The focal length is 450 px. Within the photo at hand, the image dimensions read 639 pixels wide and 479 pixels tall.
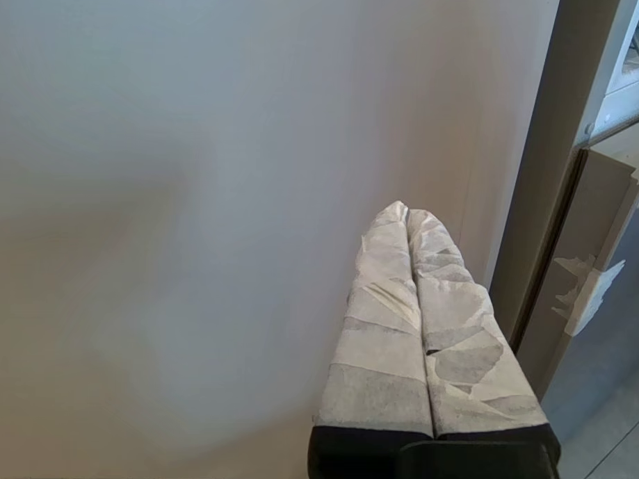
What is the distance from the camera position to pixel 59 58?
0.17m

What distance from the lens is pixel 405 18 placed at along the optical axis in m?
0.24

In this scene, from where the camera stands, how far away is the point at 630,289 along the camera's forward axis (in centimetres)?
49.1

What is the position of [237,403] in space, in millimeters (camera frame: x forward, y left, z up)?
(348, 61, -123)

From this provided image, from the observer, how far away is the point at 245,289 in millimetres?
285

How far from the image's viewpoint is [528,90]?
0.33 metres

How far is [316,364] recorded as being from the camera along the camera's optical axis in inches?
15.04

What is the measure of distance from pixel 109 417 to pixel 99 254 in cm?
11.7

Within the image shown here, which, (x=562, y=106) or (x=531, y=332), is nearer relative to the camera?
(x=562, y=106)

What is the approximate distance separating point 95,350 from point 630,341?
30.93 inches

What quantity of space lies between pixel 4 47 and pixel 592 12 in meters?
0.36

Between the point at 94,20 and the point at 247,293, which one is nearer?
the point at 94,20

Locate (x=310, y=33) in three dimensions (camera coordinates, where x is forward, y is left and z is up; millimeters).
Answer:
(218, 4, 97)

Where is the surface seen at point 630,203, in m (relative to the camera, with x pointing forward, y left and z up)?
(0.351, -0.255, 0.030)

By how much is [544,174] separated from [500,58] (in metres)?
0.16

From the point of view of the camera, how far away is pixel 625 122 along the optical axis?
1.333ft

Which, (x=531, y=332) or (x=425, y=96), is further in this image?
(x=531, y=332)

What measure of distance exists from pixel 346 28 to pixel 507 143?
0.19 metres

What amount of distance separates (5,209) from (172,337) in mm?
114

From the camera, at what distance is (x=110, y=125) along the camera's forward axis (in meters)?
0.20

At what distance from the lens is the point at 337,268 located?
323 mm

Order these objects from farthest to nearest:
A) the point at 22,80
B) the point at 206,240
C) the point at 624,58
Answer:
the point at 624,58, the point at 206,240, the point at 22,80

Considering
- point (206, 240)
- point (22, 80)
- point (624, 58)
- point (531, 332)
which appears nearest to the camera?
point (22, 80)
